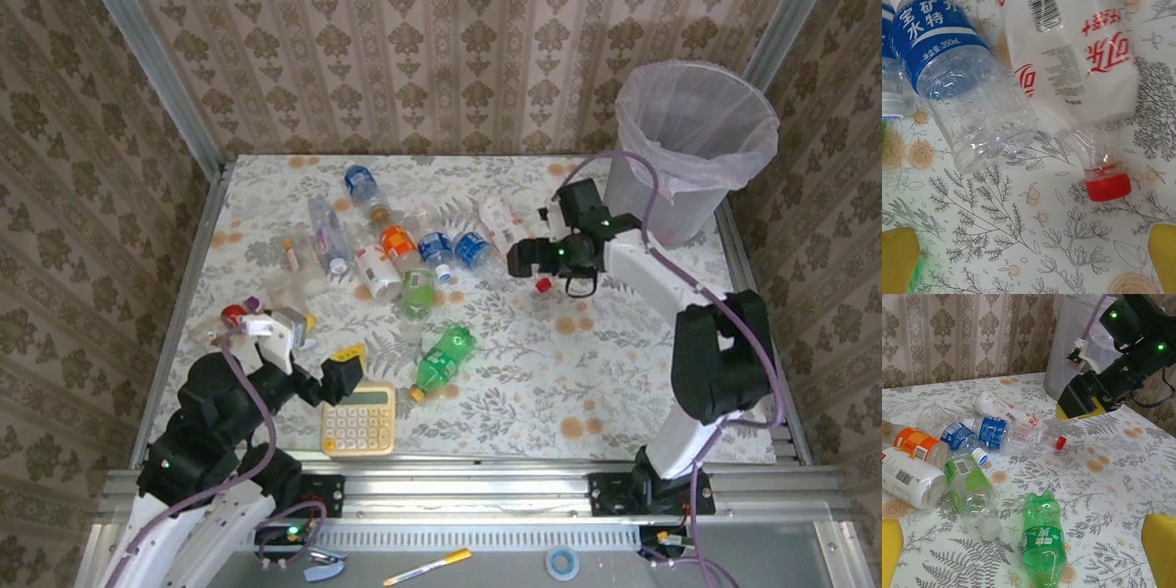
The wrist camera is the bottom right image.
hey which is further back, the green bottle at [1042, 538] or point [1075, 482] point [1075, 482]
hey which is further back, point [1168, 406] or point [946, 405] point [1168, 406]
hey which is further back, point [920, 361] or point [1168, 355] point [920, 361]
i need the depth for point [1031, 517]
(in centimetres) 35.0
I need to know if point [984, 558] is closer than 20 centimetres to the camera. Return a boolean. false
